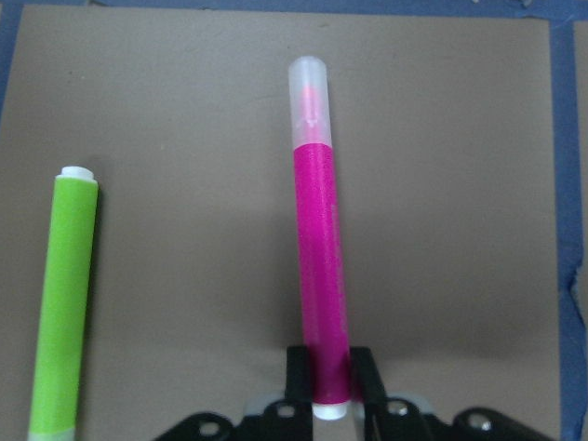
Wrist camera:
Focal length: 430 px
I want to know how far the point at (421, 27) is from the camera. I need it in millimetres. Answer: 182
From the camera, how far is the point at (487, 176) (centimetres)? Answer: 17.0
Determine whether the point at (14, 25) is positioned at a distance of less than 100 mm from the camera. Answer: no
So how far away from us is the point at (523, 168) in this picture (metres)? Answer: 0.169
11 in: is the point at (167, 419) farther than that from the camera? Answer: no
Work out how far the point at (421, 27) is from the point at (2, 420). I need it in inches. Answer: 9.2
